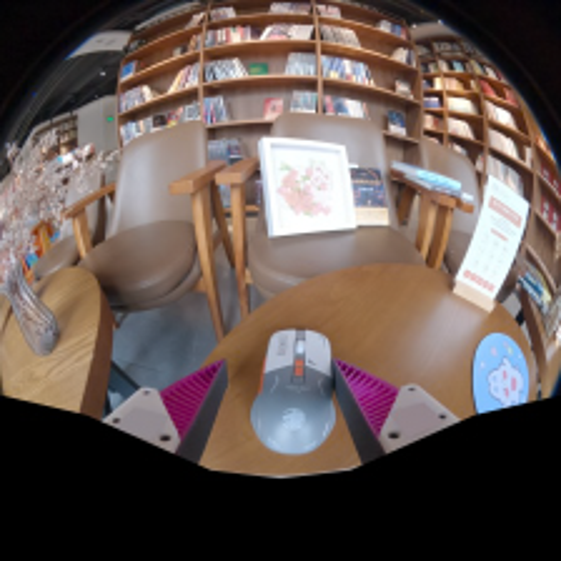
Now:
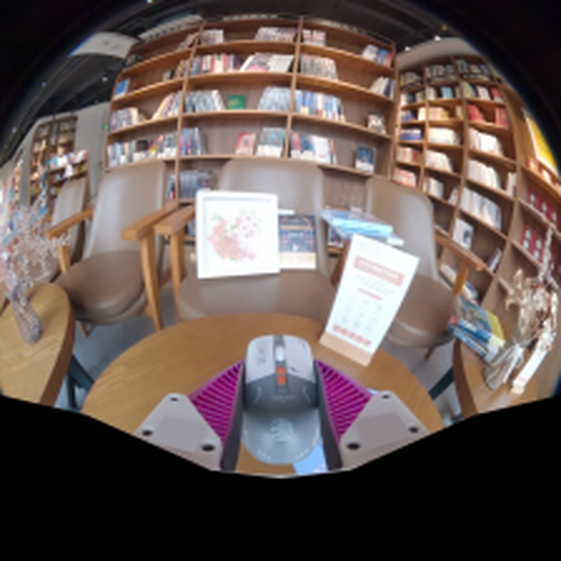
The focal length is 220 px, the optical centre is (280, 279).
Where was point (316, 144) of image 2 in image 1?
[349, 106]
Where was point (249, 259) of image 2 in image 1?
[324, 214]
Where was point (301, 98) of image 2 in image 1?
[328, 64]
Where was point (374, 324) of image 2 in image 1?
[499, 266]
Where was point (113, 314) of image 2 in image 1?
[161, 294]
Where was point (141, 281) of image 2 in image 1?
[194, 249]
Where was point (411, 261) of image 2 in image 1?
[525, 205]
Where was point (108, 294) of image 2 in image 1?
[152, 268]
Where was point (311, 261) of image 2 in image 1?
[384, 216]
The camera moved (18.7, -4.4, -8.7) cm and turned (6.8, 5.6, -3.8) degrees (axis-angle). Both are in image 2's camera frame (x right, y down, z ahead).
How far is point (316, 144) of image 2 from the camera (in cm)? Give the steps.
In image 1: (349, 106)
Lens distortion: too large to triangulate
Estimated depth ≈ 143.5 cm
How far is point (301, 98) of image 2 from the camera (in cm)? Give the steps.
In image 1: (328, 64)
Lens distortion: too large to triangulate
Estimated depth ≈ 121.1 cm
